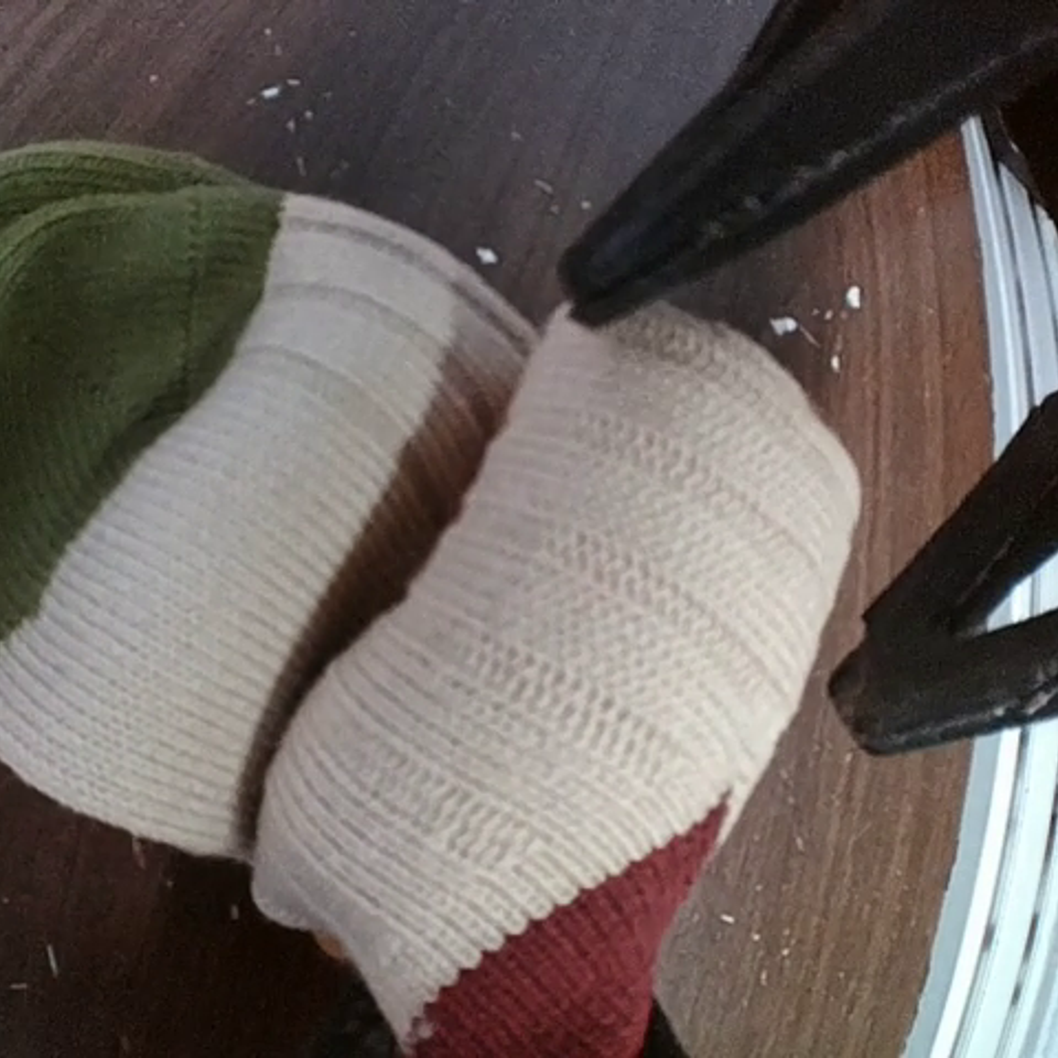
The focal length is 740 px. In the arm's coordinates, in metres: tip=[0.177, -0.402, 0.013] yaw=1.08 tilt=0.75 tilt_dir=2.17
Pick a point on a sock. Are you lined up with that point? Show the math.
Sock: pixel (508, 781)
Going straight down, the gripper lands at: (494, 928)
Offset right in the image ≈ -0.014 m
Offset up in the image ≈ 0.024 m
Image right, in the arm's axes = (cos(yaw), sin(yaw)) = (cos(1.08), sin(1.08)) = (0.471, 0.882)
Image up, in the arm's axes = (-sin(yaw), cos(yaw)) = (-0.882, 0.471)
Move = offset right × image right + offset up × image up = -0.014 × (0.471, 0.882) + 0.024 × (-0.882, 0.471) = (-0.028, -0.001) m
Goal = tip + move = (0.177, -0.402) + (-0.028, -0.001) = (0.149, -0.403) m
Distance to move = √((-0.028)² + (-0.001)²) = 0.028 m
Lined up (within 0.02 m)? 0.028 ≥ 0.02, so no
